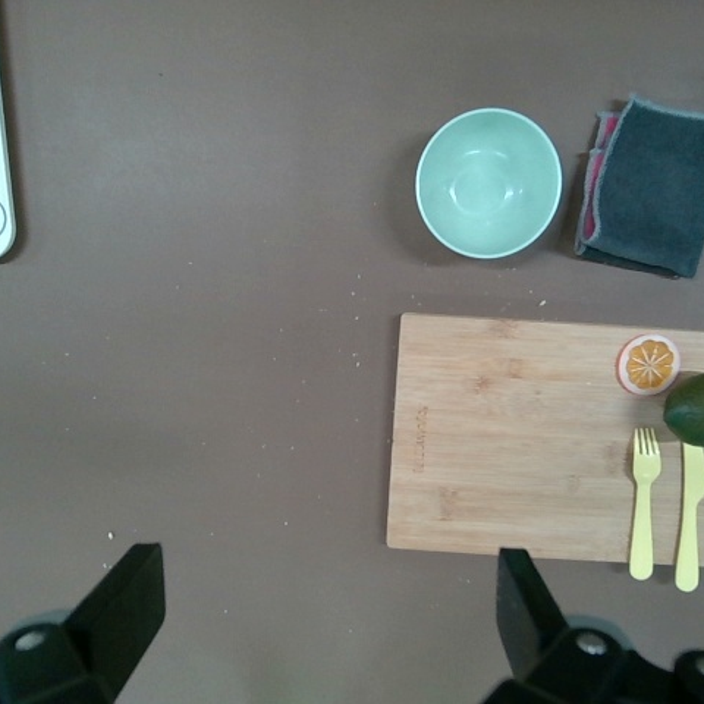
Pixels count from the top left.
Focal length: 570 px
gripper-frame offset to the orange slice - right 27 cm / up 1 cm / forward 36 cm
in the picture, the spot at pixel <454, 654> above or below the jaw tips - below
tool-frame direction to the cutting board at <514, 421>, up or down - down
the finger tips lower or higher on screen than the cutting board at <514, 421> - lower
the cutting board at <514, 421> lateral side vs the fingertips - right
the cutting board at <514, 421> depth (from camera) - 54 cm
